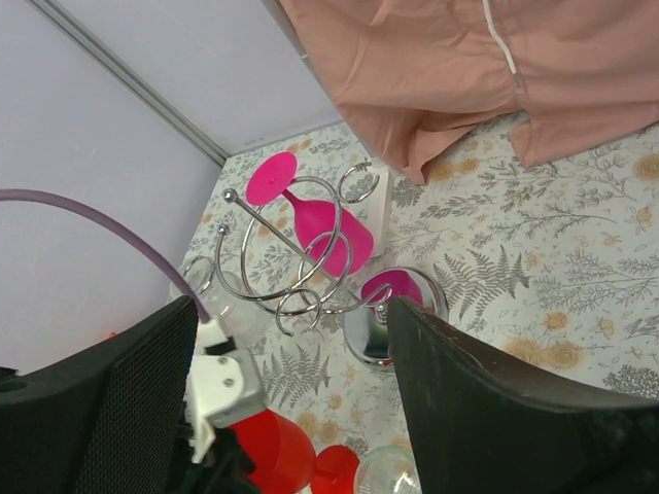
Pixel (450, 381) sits 9 cm from the camera.
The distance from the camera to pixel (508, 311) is 53 cm.
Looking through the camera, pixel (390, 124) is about 66 cm away.
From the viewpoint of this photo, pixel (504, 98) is 59 cm away.
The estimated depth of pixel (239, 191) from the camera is 100 cm.
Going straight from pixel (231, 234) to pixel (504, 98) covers 58 cm.
